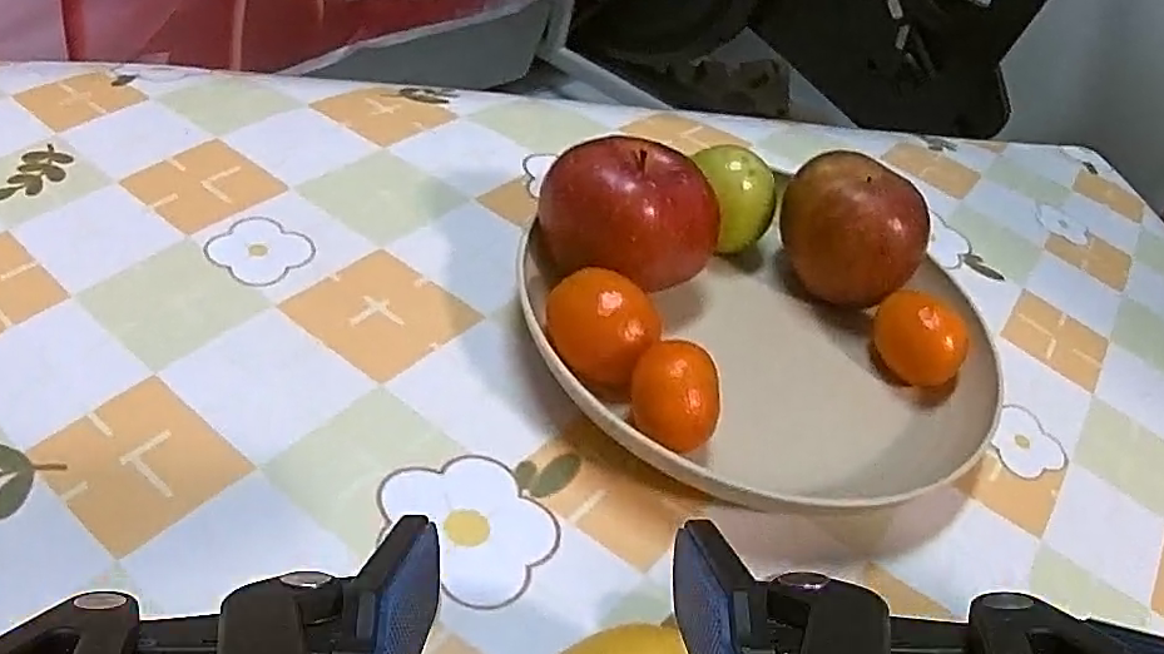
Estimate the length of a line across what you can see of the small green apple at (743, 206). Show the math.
True size ≈ 4.4 cm
Opposite edges: (727, 144), (754, 247)
Apparent size = √((754 - 727)² + (247 - 144)²) = 106 px
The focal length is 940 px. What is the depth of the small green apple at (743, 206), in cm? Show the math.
Distance = focal length × true size / apparent size = 940 × 4.4 / 106 = 39.0 cm
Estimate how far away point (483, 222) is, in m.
0.398
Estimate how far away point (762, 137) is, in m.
0.509
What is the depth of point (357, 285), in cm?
35.4
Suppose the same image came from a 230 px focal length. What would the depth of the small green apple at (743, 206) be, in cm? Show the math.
Distance = focal length × true size / apparent size = 230 × 4.4 / 106 = 9.5 cm
